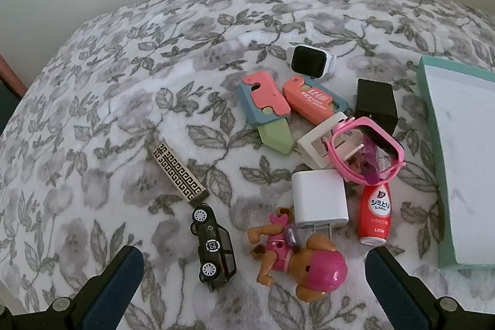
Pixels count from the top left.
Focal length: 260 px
Prompt: Not the pixel distance, the real one: how far is the black toy car at (215, 250) from the red bottle at (376, 200)?
Response: 13.2cm

Prompt: Do you know how wide the black toy car at (215, 250) is?
Response: 2.6cm

Prompt: Depth reading at the pink watch at (376, 137)?
Response: 19.5cm

Prompt: Camera distance of the black toy car at (215, 250)?
Response: 19.0cm

